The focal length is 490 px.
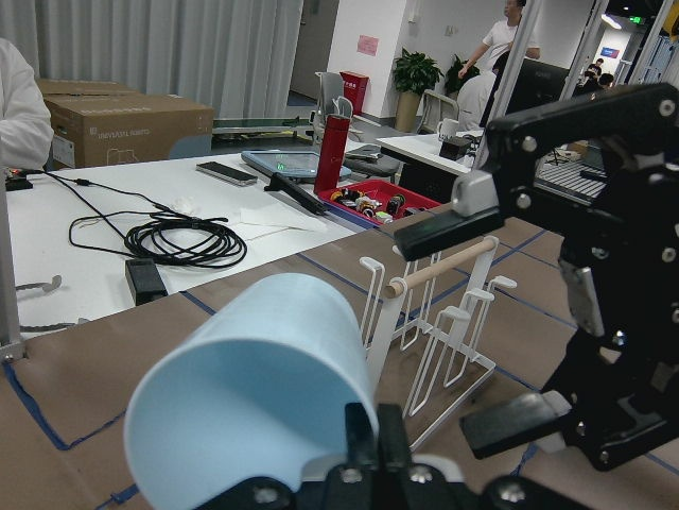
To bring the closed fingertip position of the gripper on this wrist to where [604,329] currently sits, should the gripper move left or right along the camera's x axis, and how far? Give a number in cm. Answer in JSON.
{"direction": "right", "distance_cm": 8.8}

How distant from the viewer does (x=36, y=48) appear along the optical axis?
3.001 meters

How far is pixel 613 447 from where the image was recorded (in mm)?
199

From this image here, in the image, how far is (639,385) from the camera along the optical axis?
7.71 inches

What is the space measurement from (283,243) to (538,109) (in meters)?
0.927

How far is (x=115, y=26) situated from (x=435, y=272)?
3.614 m

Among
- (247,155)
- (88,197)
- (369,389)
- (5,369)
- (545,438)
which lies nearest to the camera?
(369,389)

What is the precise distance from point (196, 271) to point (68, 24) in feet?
9.930

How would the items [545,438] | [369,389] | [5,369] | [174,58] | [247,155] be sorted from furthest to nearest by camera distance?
[174,58]
[247,155]
[5,369]
[545,438]
[369,389]

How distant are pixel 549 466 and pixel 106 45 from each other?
3.725 meters

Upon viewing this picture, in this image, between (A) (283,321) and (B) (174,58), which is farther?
(B) (174,58)

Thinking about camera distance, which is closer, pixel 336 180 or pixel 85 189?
pixel 85 189

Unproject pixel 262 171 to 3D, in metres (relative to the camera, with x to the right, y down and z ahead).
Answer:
(-0.233, -0.250, 1.440)

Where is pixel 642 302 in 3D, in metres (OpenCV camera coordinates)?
(0.113, 0.017, 0.184)

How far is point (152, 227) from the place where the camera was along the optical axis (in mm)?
990

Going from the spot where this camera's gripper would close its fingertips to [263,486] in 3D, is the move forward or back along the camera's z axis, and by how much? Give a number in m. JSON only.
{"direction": "back", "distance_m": 0.055}

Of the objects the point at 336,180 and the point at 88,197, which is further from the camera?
the point at 336,180

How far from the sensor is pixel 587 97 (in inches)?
6.67

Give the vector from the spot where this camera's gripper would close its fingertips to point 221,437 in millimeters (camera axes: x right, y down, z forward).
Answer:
(-59, 12, 28)

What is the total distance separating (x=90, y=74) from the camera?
3323mm

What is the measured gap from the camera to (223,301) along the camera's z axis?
69.4 cm

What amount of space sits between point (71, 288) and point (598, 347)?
0.785m

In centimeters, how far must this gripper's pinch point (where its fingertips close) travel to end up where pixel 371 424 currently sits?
2.2

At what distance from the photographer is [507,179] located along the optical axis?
0.552ft

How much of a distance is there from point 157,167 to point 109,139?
1612mm

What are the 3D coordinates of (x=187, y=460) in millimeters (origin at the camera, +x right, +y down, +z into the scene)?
(-55, 73, 175)

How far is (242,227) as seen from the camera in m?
1.102
